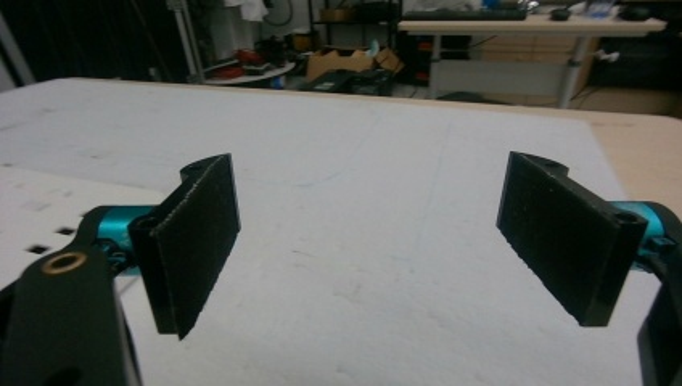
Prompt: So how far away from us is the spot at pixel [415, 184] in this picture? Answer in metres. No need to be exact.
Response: 0.26 metres

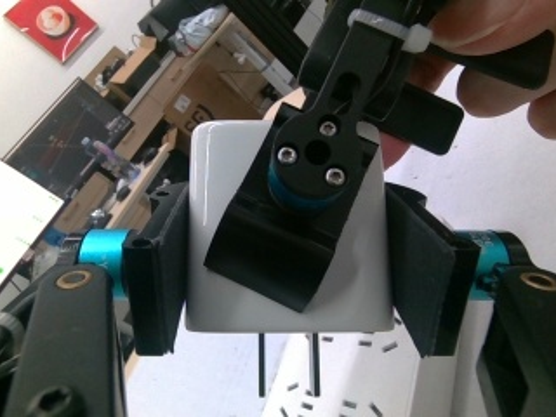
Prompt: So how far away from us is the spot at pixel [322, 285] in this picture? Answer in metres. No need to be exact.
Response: 0.08 metres

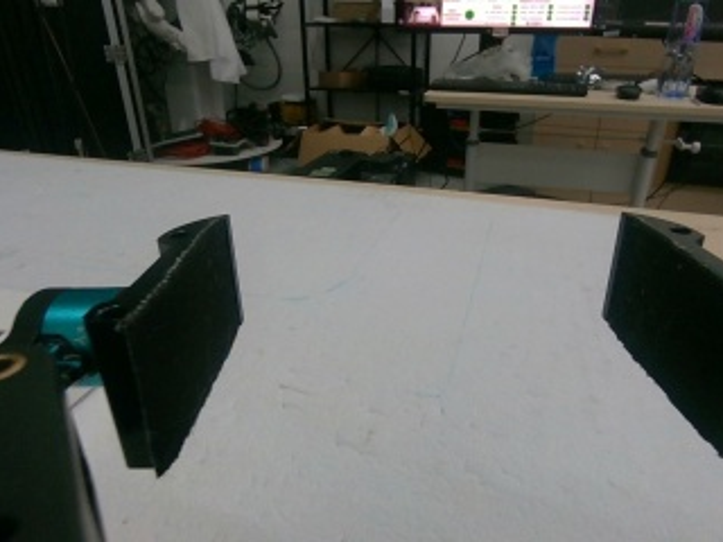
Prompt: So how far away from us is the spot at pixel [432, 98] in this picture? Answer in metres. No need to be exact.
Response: 1.34 metres

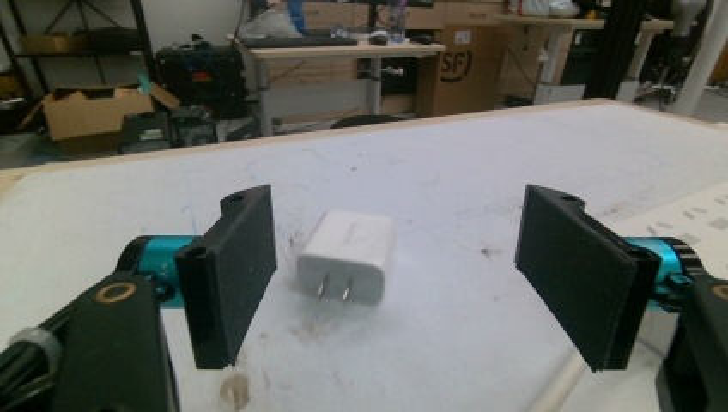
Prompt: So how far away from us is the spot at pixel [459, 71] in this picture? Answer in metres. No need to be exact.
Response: 2.60 metres

